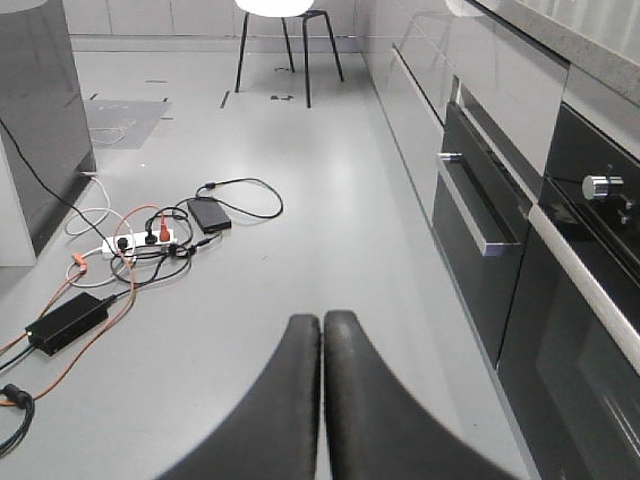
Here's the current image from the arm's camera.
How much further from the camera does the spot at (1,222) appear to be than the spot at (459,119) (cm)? By about 22 centimetres.
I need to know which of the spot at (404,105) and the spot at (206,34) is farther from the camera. The spot at (206,34), by depth.
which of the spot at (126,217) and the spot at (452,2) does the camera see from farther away The spot at (126,217) is further away.
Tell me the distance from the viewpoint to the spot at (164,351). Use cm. I'd say 140 centimetres.
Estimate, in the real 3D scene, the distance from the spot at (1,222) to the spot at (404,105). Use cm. Estimated: 144 centimetres.
